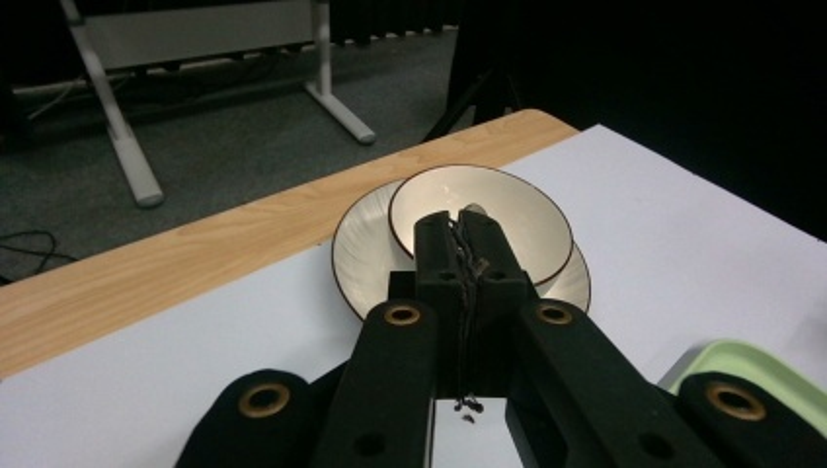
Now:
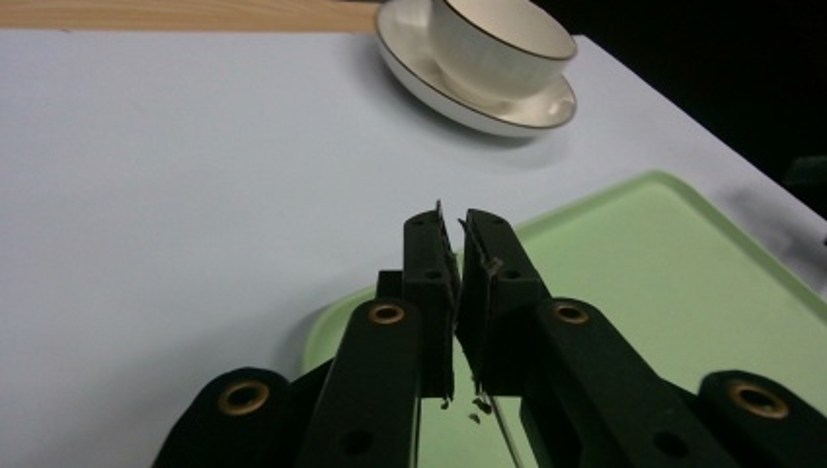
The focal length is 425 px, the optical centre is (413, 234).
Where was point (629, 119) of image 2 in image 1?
[669, 241]
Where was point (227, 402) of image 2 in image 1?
on the gripper
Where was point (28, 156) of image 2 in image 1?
out of view
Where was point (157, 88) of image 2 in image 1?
[83, 440]
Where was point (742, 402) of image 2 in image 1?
on the gripper
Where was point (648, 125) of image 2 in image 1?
[696, 240]
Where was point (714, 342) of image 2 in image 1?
out of view
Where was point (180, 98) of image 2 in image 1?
[108, 446]
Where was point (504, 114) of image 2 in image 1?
hidden
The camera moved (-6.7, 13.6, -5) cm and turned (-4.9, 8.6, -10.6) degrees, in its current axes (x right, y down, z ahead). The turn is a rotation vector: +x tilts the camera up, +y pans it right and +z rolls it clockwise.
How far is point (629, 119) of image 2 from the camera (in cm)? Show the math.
In image 1: (669, 241)
Lens distortion: small
Corrected for the turn = (669, 241) rotated by (4.9, -8.6, 10.6) degrees = (587, 243)
Parallax in y = 243 - 119 = 124 px
Pixels from centre = 243 - 234 = 9 px
Depth = (focal length * move down - pixels from centre * move ahead) / parallax = (425 * 13.6 - 9 * (-5)) / 124 = (5780 - (-45)) / 124 = 5825 / 124 = 47.0 cm
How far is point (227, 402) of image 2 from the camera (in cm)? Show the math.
In image 1: it moves with the camera, so can't triangulate
Estimated depth: about 5.5 cm
